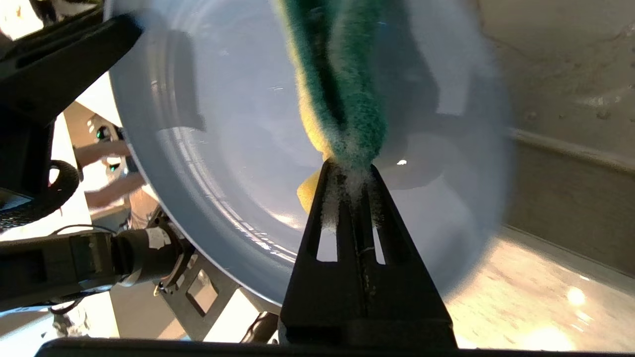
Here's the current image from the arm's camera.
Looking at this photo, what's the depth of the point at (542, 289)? 20.2 cm or so.
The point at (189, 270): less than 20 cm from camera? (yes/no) no
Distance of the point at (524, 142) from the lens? Maybe 34.5 cm.
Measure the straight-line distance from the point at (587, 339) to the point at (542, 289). The distance is about 3.7 cm.
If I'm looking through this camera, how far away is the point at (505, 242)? 20.8 cm.
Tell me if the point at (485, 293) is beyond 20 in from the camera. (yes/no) no
